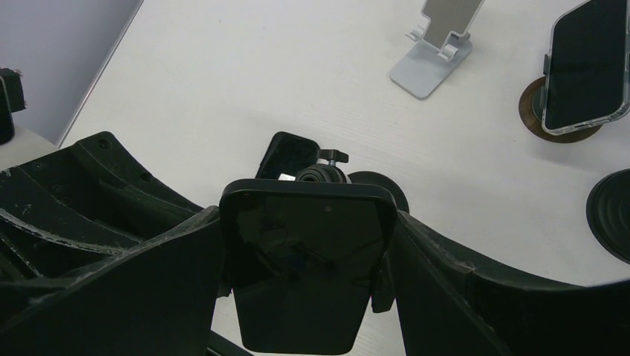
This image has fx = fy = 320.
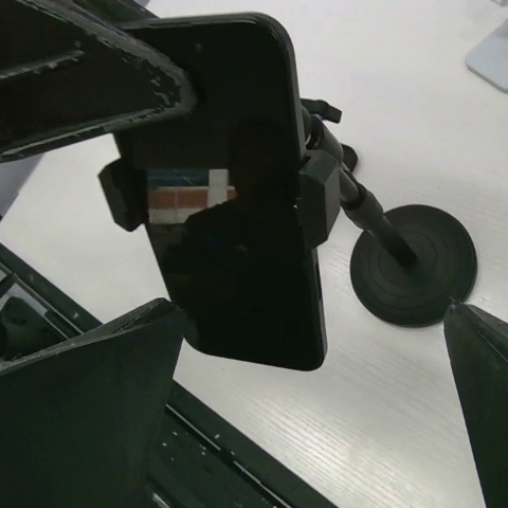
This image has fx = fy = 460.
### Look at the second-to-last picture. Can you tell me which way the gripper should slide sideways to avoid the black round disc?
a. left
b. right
a.

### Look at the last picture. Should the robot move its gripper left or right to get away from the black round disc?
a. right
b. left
b.

